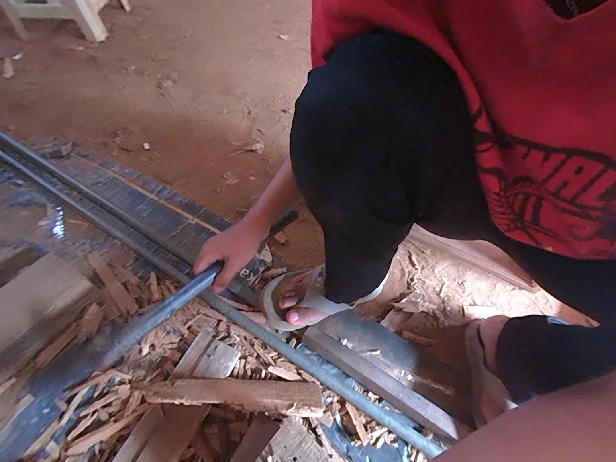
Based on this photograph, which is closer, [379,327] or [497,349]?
[497,349]

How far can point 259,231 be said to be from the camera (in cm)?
48.8

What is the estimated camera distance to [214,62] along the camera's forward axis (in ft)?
3.905

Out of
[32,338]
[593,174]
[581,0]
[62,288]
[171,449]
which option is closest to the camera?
[581,0]

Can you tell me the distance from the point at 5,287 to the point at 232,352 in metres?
0.438

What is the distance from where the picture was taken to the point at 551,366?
0.430 metres

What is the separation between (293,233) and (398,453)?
47.4cm

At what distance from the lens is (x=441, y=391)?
0.527m

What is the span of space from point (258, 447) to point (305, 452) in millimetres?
89

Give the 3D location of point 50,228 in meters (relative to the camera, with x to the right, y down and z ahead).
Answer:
(-0.618, -0.006, 0.686)

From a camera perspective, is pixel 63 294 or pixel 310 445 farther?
pixel 63 294

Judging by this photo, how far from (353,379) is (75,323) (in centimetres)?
53.9

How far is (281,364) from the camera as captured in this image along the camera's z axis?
1.740 feet

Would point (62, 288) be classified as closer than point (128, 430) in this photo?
No

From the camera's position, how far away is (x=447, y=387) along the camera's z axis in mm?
531

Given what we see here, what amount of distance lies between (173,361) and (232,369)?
12.0 centimetres

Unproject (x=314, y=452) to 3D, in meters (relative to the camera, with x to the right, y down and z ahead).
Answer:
(0.008, 0.284, 0.367)

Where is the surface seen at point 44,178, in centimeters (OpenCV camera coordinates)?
(-72.4, -14.4, 78.5)

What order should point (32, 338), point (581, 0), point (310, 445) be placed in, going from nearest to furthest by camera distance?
point (581, 0), point (310, 445), point (32, 338)

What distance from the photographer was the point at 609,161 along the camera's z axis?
192mm

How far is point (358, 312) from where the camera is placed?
0.610 metres

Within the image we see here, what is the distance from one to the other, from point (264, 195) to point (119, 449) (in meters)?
0.467

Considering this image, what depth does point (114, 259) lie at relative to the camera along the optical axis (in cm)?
63.2
